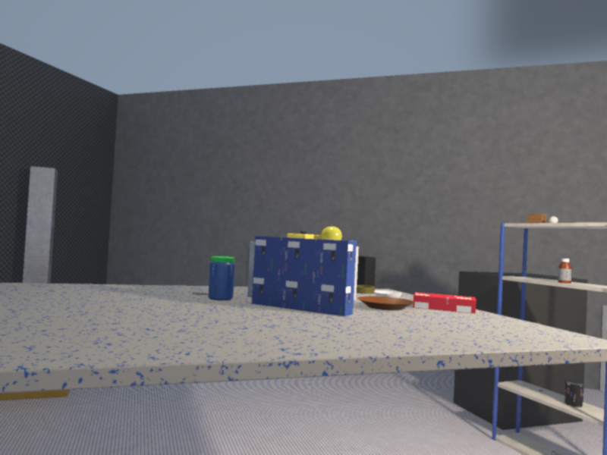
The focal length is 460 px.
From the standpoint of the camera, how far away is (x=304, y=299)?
1.26m

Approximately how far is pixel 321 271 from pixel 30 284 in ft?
3.20

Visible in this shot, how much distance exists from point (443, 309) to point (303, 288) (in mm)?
456

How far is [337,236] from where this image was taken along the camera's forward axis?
154.5cm

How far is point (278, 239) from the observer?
1.30m

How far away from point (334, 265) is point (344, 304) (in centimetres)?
10.2

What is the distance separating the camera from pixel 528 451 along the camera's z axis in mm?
2315

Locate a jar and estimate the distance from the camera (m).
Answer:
(221, 278), 1.369 m

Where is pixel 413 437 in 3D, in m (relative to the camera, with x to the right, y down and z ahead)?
(0.577, 1.107, 2.445)

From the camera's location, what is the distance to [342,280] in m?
1.21

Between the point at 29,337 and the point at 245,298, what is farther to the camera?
the point at 245,298

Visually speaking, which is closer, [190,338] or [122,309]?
[190,338]

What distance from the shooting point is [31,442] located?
2168 millimetres

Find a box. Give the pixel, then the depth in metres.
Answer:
(445, 302), 1.405 metres

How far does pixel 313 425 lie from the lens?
2536 millimetres

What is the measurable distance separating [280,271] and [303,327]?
0.968ft

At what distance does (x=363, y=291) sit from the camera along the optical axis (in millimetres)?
1756

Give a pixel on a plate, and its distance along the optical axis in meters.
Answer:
(385,300), 1.472 meters

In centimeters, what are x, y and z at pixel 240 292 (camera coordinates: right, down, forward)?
(-21.6, 22.4, 160.3)
